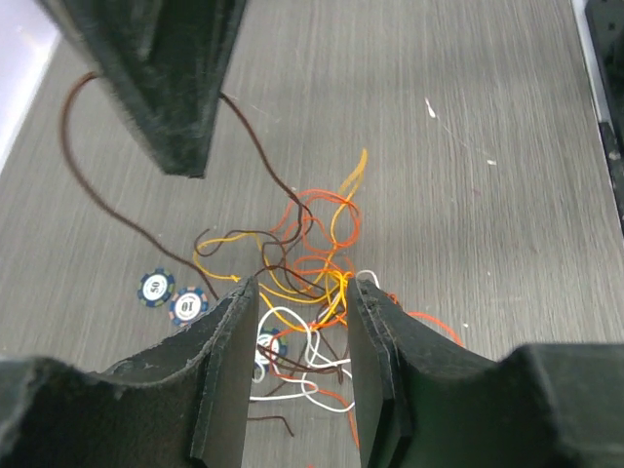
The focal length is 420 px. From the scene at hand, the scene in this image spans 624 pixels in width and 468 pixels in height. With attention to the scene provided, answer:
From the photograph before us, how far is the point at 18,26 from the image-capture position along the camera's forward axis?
0.627m

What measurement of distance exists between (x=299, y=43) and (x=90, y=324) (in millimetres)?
405

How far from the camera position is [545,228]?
1.184 ft

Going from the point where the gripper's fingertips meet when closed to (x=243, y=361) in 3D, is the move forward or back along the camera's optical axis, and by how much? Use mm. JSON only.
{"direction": "back", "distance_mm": 43}

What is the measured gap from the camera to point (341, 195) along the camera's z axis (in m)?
0.423

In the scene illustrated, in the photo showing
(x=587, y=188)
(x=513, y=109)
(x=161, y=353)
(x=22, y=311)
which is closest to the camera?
(x=161, y=353)

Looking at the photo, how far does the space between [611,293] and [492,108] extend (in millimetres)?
206

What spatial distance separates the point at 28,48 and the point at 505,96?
2.236 ft

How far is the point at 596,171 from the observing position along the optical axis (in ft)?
1.216

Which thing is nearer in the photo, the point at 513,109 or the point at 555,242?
the point at 555,242

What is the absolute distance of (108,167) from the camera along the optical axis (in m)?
0.517

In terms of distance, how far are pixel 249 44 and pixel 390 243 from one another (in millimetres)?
340

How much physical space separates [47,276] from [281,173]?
28.6 cm

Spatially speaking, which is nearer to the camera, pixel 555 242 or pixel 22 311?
pixel 555 242

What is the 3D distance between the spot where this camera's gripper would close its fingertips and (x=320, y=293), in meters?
0.238

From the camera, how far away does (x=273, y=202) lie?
1.437 ft

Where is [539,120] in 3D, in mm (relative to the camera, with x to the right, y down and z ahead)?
(222, -111, 405)

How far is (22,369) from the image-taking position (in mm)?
33

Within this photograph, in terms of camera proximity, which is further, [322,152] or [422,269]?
[322,152]

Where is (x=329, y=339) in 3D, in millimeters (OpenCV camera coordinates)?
(15, 92, 366)

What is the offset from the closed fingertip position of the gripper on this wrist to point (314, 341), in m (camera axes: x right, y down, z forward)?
(0.004, 0.076, 0.219)

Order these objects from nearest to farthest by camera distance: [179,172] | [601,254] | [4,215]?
[179,172] → [601,254] → [4,215]

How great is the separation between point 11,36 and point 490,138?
67.8 centimetres

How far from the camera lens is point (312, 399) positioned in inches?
13.72

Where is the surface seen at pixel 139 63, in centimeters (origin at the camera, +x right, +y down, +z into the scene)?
(-4.8, -4.7, 11.7)

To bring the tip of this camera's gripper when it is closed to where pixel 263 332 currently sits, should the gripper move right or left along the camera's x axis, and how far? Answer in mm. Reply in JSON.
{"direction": "left", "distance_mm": 42}

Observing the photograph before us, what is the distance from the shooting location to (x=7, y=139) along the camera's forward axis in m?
0.589
